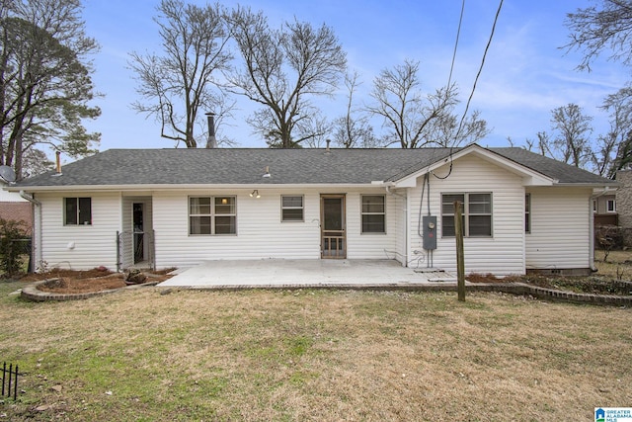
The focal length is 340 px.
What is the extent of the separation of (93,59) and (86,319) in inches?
756

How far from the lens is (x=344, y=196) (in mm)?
10547

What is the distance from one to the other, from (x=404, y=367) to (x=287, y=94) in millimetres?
22462

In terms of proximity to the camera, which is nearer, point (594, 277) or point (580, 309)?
point (580, 309)

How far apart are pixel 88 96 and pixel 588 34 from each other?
2303 centimetres

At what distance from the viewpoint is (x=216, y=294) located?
22.7 feet

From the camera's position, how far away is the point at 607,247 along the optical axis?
47.4 feet

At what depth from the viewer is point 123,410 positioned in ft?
9.59

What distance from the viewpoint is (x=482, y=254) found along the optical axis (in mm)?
8852

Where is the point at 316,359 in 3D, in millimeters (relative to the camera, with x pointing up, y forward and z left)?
(-1731, 3920, -6)

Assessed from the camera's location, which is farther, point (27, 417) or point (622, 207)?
point (622, 207)

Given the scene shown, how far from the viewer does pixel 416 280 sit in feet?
25.0

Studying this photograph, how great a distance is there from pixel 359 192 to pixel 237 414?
8.17 m

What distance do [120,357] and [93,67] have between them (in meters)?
21.0

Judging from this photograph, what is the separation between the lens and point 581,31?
26.8 feet

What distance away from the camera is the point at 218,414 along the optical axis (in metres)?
2.87

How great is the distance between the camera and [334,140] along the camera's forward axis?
2519cm

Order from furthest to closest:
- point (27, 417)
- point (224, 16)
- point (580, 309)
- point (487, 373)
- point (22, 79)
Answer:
point (224, 16), point (22, 79), point (580, 309), point (487, 373), point (27, 417)

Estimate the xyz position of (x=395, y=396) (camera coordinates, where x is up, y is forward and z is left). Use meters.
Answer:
(-1.73, 3.13, -0.74)

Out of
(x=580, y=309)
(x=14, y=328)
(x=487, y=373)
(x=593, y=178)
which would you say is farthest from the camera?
(x=593, y=178)

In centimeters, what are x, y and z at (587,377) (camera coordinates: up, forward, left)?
(-173, 351, -283)

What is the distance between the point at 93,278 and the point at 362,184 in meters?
7.85

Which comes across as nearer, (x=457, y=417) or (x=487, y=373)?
(x=457, y=417)
